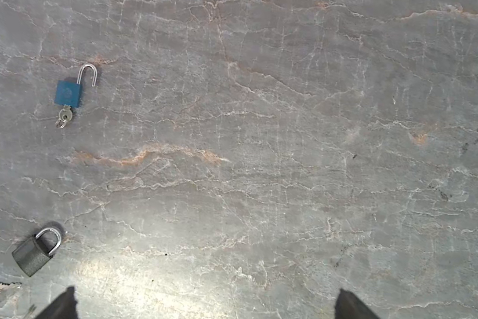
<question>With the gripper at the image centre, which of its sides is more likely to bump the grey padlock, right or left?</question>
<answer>left</answer>
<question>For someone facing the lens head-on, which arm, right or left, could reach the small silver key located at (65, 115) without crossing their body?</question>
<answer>right</answer>
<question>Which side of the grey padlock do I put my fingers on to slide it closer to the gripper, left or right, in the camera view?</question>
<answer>left</answer>
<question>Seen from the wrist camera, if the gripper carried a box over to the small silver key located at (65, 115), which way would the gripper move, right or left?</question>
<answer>left</answer>
